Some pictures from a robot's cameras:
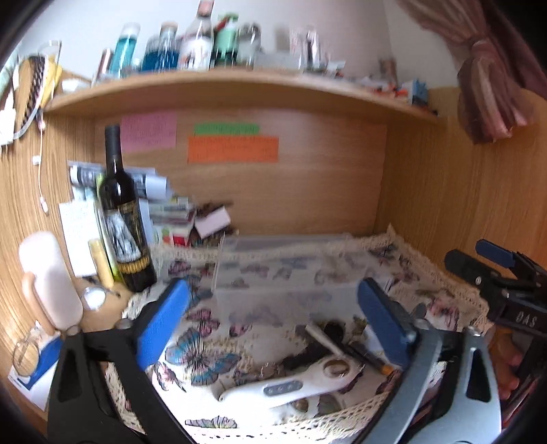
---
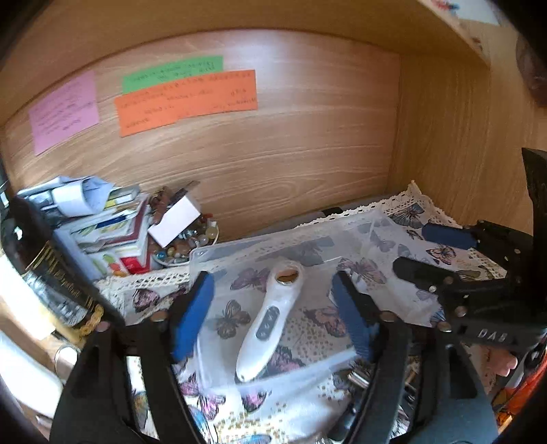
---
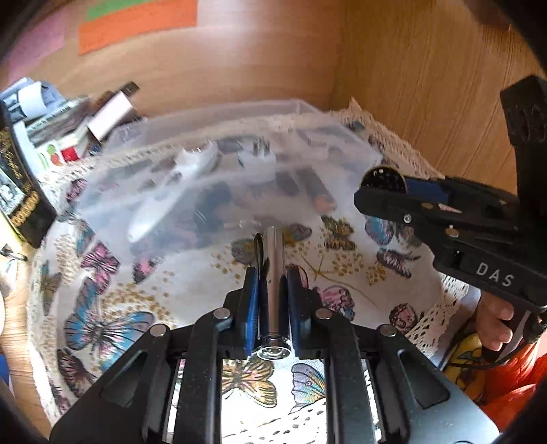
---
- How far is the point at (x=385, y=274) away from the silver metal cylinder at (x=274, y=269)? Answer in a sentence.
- It comes to 11.6 centimeters.
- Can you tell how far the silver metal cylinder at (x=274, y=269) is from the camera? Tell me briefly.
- About 12.1 centimeters from the camera.
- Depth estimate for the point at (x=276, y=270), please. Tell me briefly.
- Approximately 12.0 centimeters.
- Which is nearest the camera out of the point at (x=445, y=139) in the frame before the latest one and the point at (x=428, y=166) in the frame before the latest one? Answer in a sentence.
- It's the point at (x=445, y=139) in the frame before the latest one.
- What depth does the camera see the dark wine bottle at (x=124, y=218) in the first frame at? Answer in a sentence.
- It's about 26.0 centimeters away.
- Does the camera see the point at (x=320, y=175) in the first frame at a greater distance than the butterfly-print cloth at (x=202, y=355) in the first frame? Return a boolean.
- true
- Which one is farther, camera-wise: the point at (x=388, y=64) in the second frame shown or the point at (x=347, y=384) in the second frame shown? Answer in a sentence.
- The point at (x=388, y=64) in the second frame shown, it's more distant.
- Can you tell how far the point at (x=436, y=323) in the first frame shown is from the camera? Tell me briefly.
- Maybe 21.9 centimeters.
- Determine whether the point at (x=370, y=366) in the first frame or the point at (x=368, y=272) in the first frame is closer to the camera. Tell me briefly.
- The point at (x=370, y=366) in the first frame, it seems.
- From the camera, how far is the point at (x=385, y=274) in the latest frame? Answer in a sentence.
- The point at (x=385, y=274) in the latest frame sits about 17.1 centimeters away.
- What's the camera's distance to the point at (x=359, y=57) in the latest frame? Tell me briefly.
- 30.8 centimeters or so.
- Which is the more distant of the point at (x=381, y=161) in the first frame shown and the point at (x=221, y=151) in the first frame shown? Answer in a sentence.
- My answer is the point at (x=381, y=161) in the first frame shown.
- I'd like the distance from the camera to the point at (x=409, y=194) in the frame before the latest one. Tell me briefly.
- About 38.2 centimeters from the camera.
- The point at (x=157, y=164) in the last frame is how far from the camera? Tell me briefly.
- Somewhere near 25.3 centimeters.
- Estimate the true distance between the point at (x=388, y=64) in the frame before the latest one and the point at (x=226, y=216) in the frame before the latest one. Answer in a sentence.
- I'd say 44.3 centimeters.
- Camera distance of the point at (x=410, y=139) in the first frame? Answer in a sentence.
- I'd estimate 41.0 centimeters.
